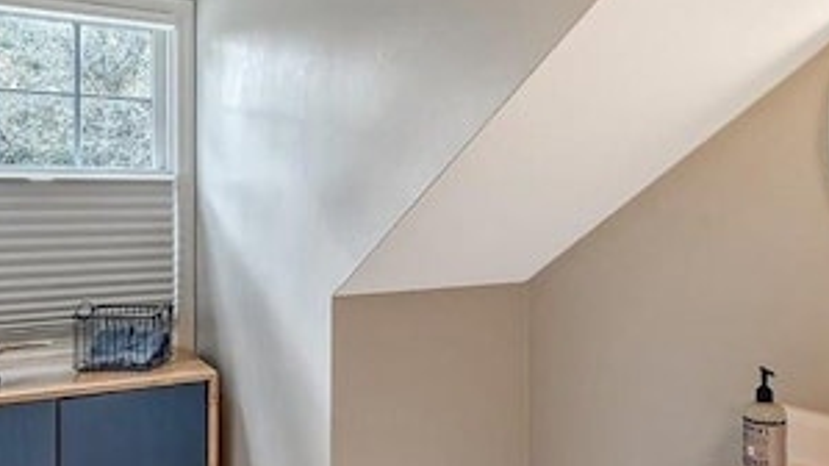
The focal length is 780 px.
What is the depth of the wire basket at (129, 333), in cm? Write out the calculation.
Opposite edges: (72, 338), (173, 336)
True size ~ 31.7 cm
Size in pixels = sqrt((173 - 72)**2 + (338 - 336)**2) = 101 px
Distance from the camera = focal length * true size / size in pixels = 780 * 31.7 / 101 = 244.8 cm
